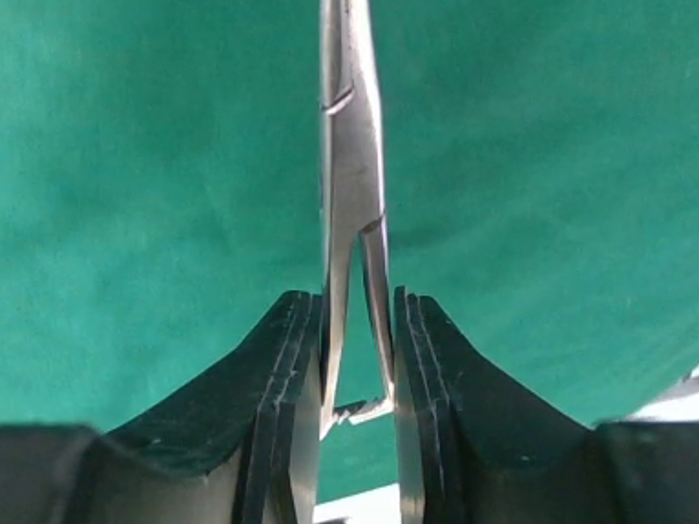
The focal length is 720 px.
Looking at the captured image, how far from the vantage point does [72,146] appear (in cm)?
12.5

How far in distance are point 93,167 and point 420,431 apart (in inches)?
3.24

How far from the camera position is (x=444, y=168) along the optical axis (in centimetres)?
15.4

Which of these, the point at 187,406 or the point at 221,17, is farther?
the point at 221,17

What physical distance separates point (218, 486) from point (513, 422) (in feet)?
0.145

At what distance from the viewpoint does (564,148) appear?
0.159m

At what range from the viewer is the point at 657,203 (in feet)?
0.612

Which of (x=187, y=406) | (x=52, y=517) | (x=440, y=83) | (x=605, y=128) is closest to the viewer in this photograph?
(x=52, y=517)

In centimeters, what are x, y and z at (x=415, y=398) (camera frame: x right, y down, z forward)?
(0.8, 1.7, 8.9)

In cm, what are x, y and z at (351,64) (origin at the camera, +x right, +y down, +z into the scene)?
(0.0, -2.7, 9.8)

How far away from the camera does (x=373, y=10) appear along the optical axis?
0.117 metres

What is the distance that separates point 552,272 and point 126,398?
0.401 ft

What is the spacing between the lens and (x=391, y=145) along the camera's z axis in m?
0.144

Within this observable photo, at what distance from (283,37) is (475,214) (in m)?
0.072

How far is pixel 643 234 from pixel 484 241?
51 millimetres

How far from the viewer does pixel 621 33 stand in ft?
0.443

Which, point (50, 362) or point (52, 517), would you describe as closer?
point (52, 517)

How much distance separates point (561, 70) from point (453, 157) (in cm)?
2.8

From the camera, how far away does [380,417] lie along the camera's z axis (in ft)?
0.816

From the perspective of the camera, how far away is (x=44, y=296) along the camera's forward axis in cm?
15.6

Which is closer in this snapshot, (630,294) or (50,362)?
(50,362)

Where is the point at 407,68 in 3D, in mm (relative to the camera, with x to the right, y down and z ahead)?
(11, -35, 129)

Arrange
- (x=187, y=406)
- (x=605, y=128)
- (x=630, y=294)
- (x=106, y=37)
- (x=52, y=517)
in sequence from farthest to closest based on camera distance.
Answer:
(x=630, y=294) → (x=605, y=128) → (x=106, y=37) → (x=187, y=406) → (x=52, y=517)
